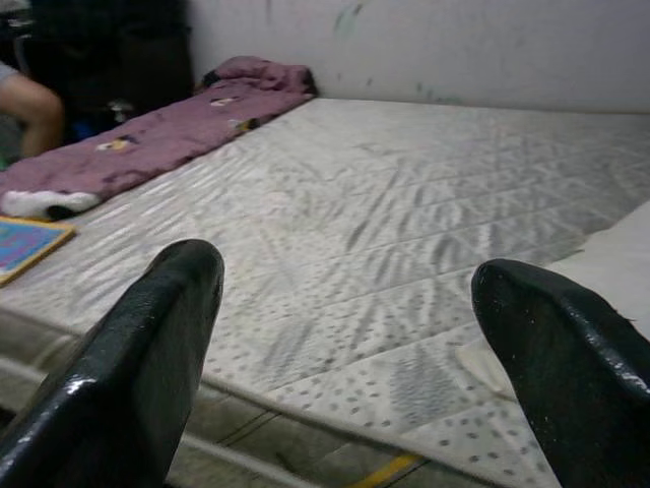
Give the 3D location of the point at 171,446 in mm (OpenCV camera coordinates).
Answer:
(-28, 36, 73)

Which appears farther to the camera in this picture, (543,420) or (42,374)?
(42,374)

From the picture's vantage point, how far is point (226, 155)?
1095mm

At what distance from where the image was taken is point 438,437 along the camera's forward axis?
15.20 inches

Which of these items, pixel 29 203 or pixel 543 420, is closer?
pixel 543 420

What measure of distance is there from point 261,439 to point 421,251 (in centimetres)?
37.1

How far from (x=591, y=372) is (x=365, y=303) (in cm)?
49.4

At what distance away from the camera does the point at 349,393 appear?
43.2 centimetres

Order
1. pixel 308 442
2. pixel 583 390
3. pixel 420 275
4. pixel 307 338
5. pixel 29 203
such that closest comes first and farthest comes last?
pixel 583 390, pixel 308 442, pixel 307 338, pixel 420 275, pixel 29 203

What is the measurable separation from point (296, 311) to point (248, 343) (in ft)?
0.252

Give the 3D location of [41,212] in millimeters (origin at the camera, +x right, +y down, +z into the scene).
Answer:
(-552, -58, 798)

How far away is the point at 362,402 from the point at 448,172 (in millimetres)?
655

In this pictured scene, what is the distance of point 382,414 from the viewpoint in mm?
409

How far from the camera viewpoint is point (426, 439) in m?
0.384

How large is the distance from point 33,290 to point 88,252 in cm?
10.6

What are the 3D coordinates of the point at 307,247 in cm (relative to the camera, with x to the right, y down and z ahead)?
(-3.2, 0.8, 68.0)

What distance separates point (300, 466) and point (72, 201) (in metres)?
0.701

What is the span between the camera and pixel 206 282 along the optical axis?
9.1cm

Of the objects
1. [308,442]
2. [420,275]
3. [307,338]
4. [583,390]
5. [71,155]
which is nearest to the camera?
[583,390]

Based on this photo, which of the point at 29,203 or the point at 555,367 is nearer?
the point at 555,367

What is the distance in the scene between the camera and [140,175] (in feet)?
3.118

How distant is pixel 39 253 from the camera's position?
0.696 metres

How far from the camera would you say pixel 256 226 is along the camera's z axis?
29.55 inches
